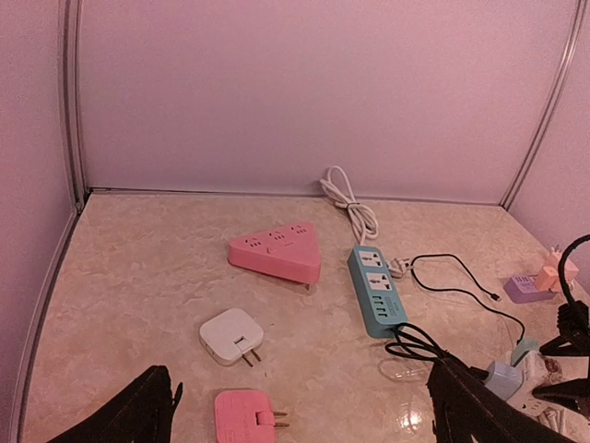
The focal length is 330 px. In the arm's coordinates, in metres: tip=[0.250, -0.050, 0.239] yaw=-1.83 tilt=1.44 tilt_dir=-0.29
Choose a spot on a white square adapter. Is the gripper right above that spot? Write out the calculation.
White square adapter: pixel (232, 334)
Spot straight below the gripper: below the image
Offset right in the image ≈ -0.028 m
Offset up in the image ≈ 0.173 m
Image right, in the arm's axes = (cos(yaw), sin(yaw)) = (cos(-1.83), sin(-1.83)) = (-0.256, -0.967)
Image up, in the arm's axes = (-sin(yaw), cos(yaw)) = (0.967, -0.256)
Move = offset right × image right + offset up × image up = -0.028 × (-0.256, -0.967) + 0.173 × (0.967, -0.256) = (0.174, -0.017) m
New position = tip + move = (0.250, -0.050) + (0.174, -0.017) = (0.424, -0.067) m
Length of the move = √(0.174² + (-0.017)²) = 0.175 m
Lined up (within 0.02 m)? 0.175 ≥ 0.02, so no
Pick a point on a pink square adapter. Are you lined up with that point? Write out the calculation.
Pink square adapter: pixel (244, 415)
Spot straight below the gripper: below the image
Offset right in the image ≈ -0.005 m
Offset up in the image ≈ 0.075 m
Image right, in the arm's axes = (cos(yaw), sin(yaw)) = (cos(-1.83), sin(-1.83)) = (-0.256, -0.967)
Image up, in the arm's axes = (-sin(yaw), cos(yaw)) = (0.967, -0.256)
Move = offset right × image right + offset up × image up = -0.005 × (-0.256, -0.967) + 0.075 × (0.967, -0.256) = (0.074, -0.014) m
New position = tip + move = (0.250, -0.050) + (0.074, -0.014) = (0.324, -0.064) m
Length of the move = √(0.074² + (-0.014)²) = 0.075 m
Lined up (within 0.02 m)? 0.075 ≥ 0.02, so no
